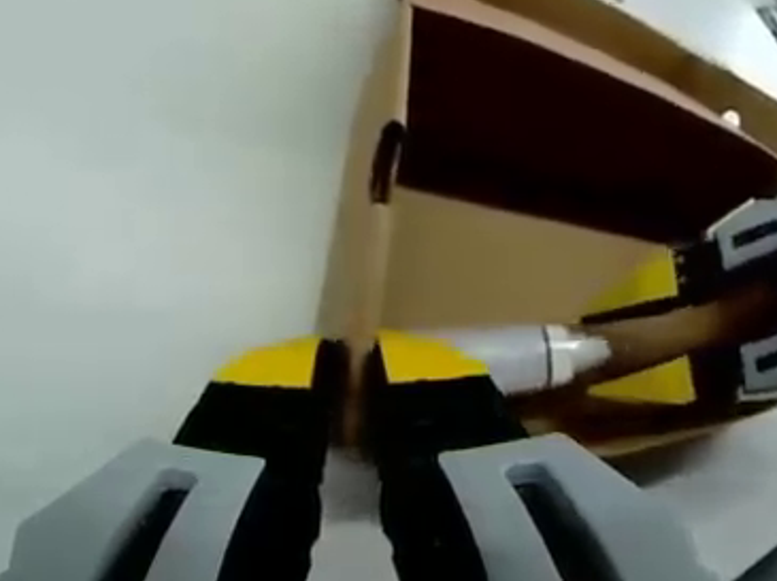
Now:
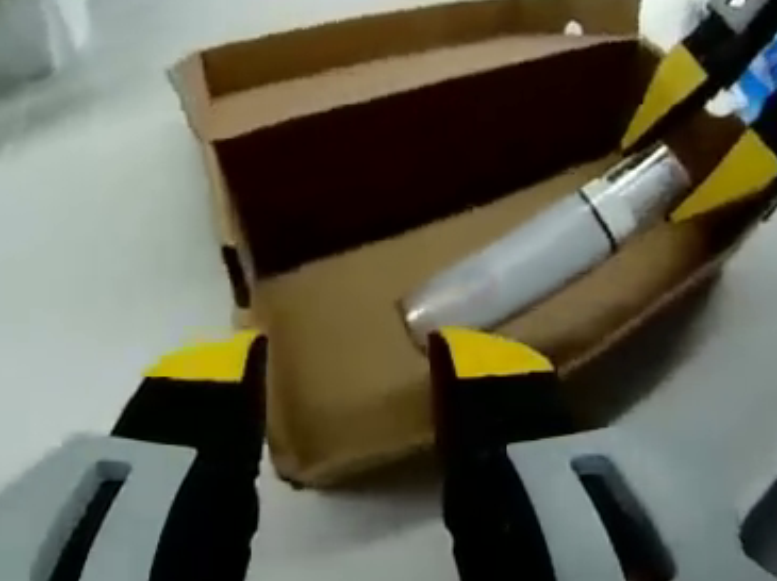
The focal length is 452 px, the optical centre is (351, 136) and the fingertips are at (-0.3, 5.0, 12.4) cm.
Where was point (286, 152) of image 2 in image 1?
[467, 54]
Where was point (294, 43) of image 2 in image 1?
out of view
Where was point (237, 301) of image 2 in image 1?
[370, 190]
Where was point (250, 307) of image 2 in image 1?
[386, 204]
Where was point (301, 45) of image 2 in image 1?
out of view
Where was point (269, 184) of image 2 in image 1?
[441, 76]
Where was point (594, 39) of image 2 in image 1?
[749, 137]
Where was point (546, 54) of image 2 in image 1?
[706, 117]
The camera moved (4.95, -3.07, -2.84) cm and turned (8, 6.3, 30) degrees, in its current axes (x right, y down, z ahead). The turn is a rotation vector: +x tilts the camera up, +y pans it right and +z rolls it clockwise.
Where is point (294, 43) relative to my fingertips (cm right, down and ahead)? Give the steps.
In image 1: out of view, so can't triangulate
Estimated depth ≈ 35.6 cm
Right of the camera = (x - centre x) × depth / focal length = (294 - 351) × 35.6 / 452 = -4.5 cm
Down from the camera = (y - centre y) × depth / focal length = (43 - 136) × 35.6 / 452 = -7.3 cm
Offset = (right, down, depth) - fingertips = (-4.5, -7.3, 35.6) - (-0.3, 5.0, 12.4) = (-4.2, -12.3, 23.2) cm
Would the fingertips close on that exact spot? no
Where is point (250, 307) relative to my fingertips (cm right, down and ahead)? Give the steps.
In image 1: (386, 204)
Lens distortion: small
Corrected for the turn = (386, 204) rotated by (-8, -6.3, -30) degrees = (385, 252)
Disparity in x = 385 - 250 = 135 px
Pixels from centre = 385 - 351 = 34 px
Depth = (focal length × move right - pixels from centre × move ahead) / disparity = (452 × 4.95 - 34 × (-2.84)) / 135 = (2237.4 - (-96.56)) / 135 = 2333.96 / 135 = 17.3 cm
Right of the camera ≈ -4.1 cm
Down from the camera ≈ 7.0 cm
Offset = (right, down, depth) - fingertips = (-4.1, 7.0, 17.3) - (-0.3, 5.0, 12.4) = (-3.8, 2.0, 4.9) cm
Would the fingertips close on that exact spot? no
